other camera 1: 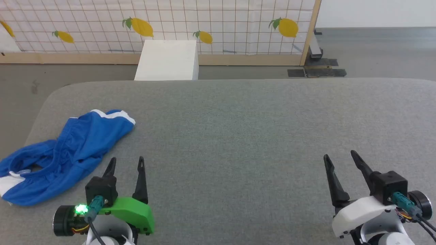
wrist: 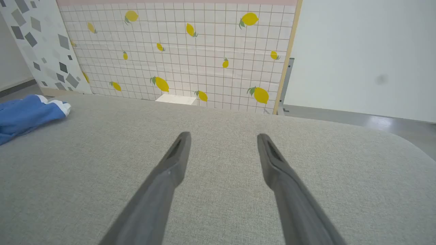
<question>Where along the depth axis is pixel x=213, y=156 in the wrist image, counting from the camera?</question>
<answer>297 mm</answer>
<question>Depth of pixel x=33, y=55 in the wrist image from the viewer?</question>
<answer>1111 mm</answer>
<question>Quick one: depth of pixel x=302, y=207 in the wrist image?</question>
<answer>63 mm</answer>
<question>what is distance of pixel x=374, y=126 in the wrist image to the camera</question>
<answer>974 mm</answer>
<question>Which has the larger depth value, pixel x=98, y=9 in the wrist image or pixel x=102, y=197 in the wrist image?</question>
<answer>pixel x=98, y=9 in the wrist image</answer>
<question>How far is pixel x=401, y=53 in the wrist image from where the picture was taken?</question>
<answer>800 mm</answer>
